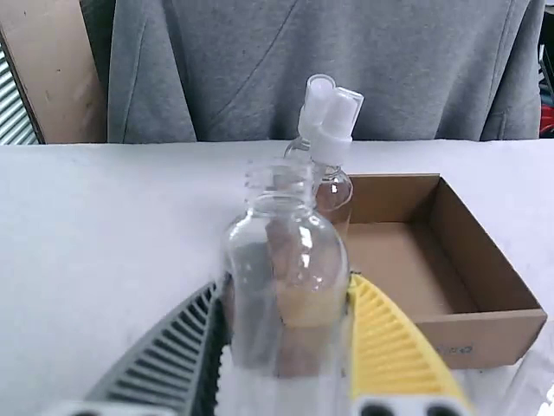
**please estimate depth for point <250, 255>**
Depth: 113 millimetres.

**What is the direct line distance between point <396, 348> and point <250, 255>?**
Approximately 46 millimetres.

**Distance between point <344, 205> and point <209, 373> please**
I'd say 200 millimetres.

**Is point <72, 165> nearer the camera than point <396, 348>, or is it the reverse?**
Going with point <396, 348>.

